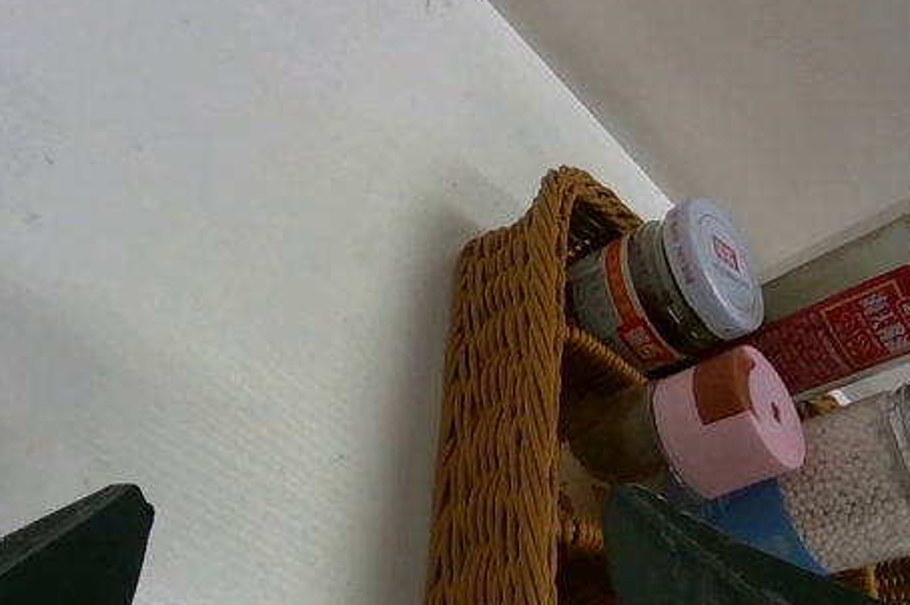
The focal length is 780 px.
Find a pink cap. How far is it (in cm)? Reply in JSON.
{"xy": [728, 425], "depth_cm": 25.9}
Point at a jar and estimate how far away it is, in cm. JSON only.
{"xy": [902, 475], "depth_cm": 26.3}
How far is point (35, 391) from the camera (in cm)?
22.3
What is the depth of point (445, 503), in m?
0.301
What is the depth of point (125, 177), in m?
0.271
